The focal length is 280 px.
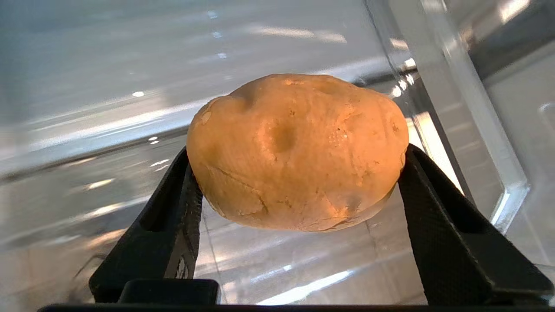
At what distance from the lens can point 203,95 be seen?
0.930ft

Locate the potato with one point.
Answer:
(297, 152)

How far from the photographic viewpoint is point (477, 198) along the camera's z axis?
26.6cm
